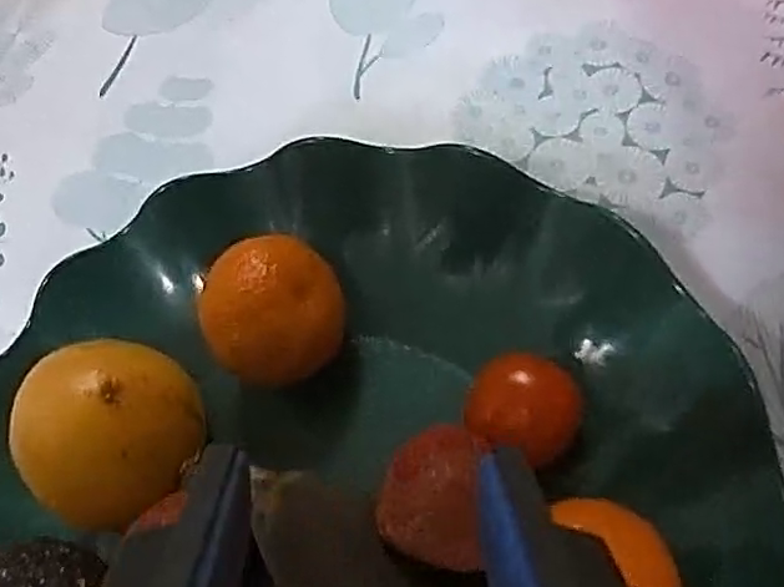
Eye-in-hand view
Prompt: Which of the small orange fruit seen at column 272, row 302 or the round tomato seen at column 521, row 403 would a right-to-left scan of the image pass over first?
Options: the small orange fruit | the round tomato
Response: the round tomato

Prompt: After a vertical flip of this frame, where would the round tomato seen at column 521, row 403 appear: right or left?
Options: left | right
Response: right

